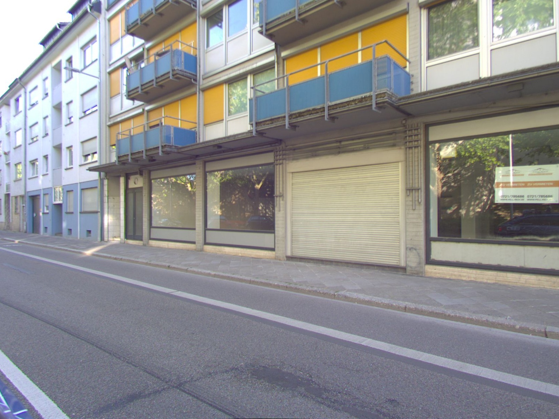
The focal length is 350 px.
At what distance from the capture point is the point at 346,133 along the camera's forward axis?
9.12 metres

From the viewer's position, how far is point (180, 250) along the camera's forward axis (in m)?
14.0

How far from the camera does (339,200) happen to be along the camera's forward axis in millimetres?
9409

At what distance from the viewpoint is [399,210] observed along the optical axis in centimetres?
835

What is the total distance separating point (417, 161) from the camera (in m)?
7.98

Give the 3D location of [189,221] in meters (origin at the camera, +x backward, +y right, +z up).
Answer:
(-17.29, -4.51, -0.61)

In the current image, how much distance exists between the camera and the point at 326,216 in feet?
31.6

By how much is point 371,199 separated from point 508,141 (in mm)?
3145

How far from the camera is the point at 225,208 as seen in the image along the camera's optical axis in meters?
19.1

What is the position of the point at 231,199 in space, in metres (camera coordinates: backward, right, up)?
(-19.48, -2.68, 0.54)

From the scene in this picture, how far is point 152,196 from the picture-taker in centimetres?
1576

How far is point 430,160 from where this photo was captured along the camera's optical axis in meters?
7.85

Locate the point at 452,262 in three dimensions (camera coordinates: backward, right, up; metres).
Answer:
(-7.63, 3.71, -1.10)

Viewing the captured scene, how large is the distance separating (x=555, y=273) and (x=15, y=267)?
1370 centimetres

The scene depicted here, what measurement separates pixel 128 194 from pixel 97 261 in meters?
5.18

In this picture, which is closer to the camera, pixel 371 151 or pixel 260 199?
pixel 371 151

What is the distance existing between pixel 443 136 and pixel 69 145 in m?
22.2

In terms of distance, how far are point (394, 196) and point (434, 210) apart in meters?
0.93

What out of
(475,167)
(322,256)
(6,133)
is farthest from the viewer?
(6,133)

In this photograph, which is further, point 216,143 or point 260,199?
point 260,199

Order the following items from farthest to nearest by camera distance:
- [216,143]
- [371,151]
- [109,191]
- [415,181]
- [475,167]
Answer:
[109,191], [475,167], [216,143], [371,151], [415,181]

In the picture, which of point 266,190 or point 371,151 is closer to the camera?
point 371,151

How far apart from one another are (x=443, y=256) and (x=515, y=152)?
6205mm
